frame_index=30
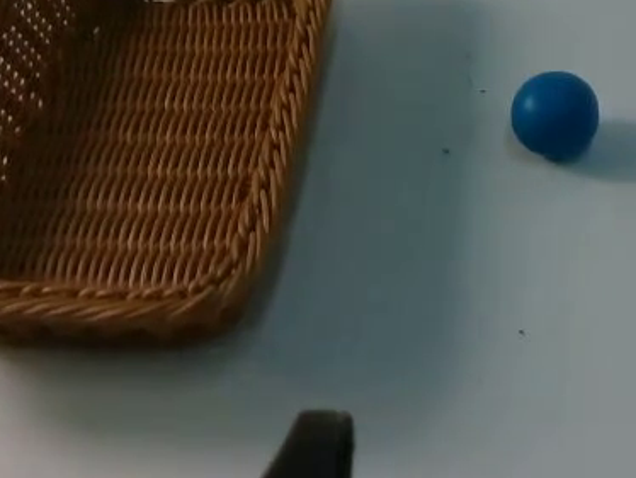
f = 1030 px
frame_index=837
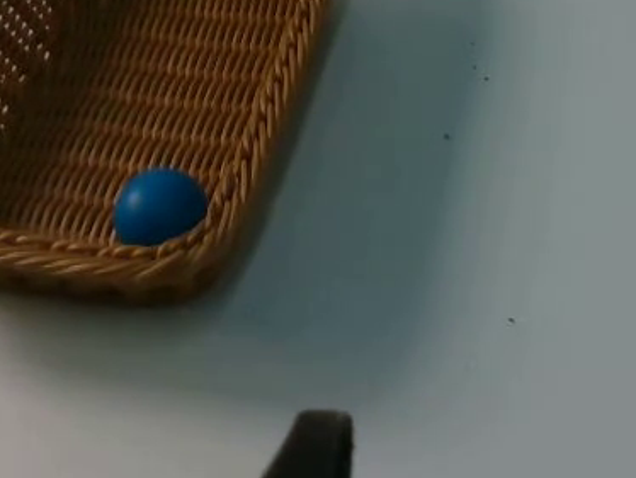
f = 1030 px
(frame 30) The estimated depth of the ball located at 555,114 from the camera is 487 mm.
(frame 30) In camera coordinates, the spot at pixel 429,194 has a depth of 512 mm.
